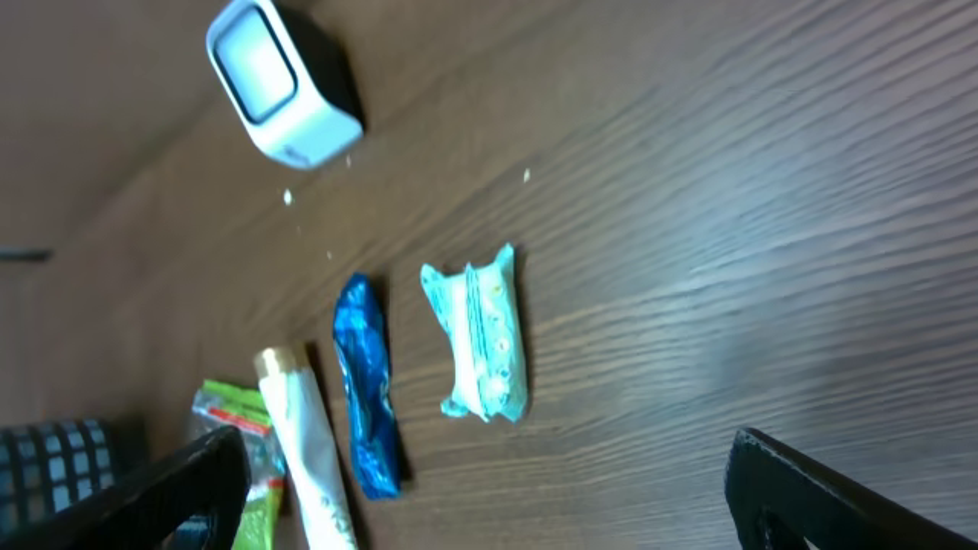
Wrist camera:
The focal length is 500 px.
How far forward is the white tube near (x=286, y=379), measured from the fingertips along where the gripper points in centimetres?

29.2

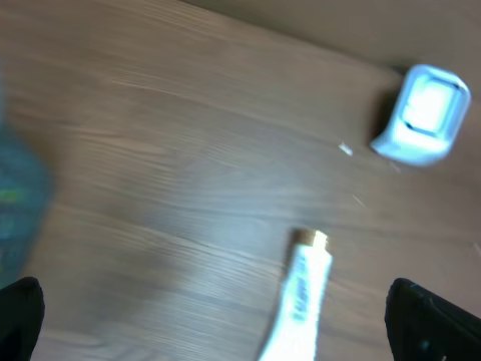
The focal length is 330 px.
How far forward is the white tube, measured from the fingertips along where the gripper points in centimetres?

23.3

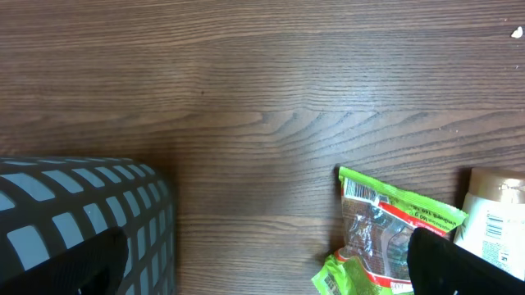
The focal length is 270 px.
How far forward is the green packet, measured from the fingertips along where the gripper points in centimetres?

14.7

